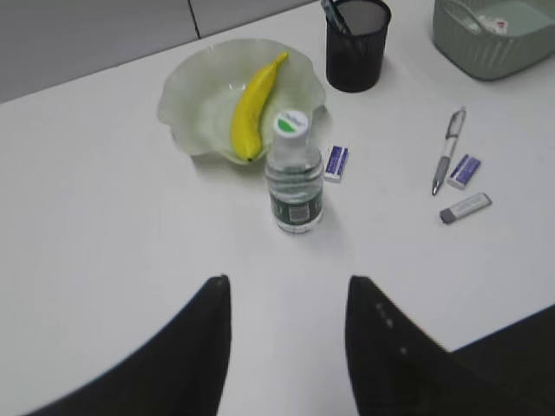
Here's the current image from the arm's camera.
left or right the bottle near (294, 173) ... right
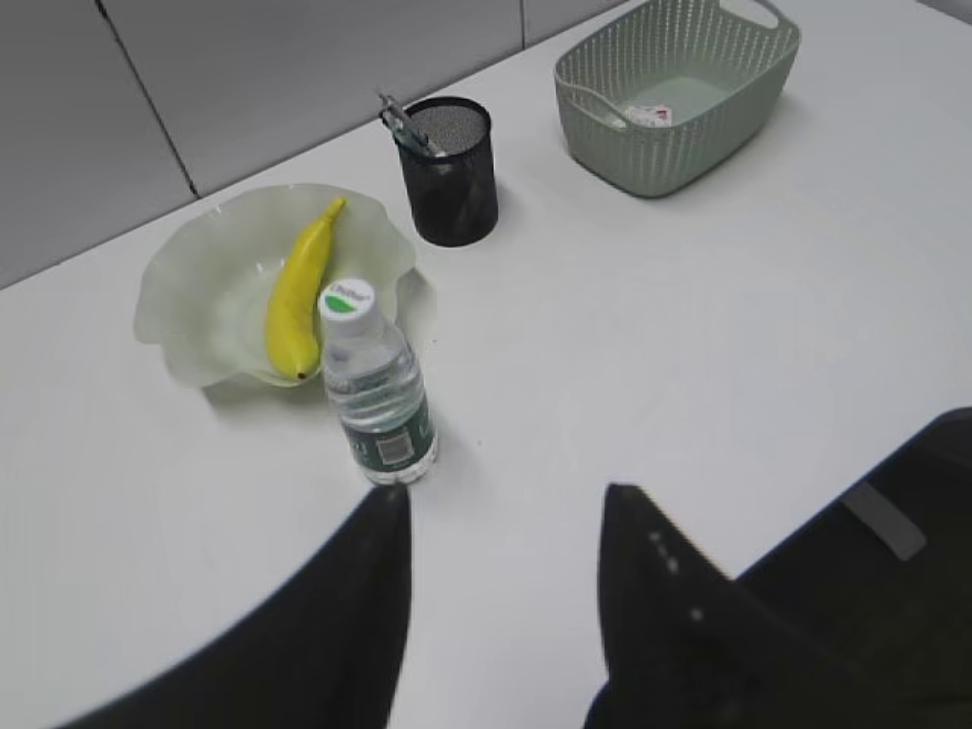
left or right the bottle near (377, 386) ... left
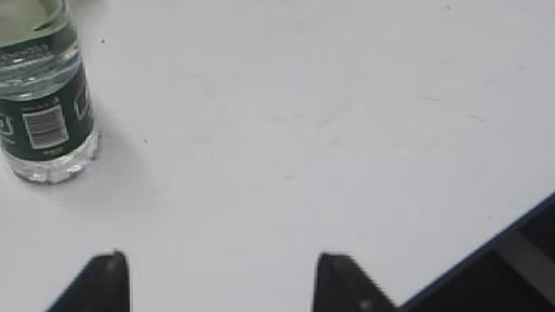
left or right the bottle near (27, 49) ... left
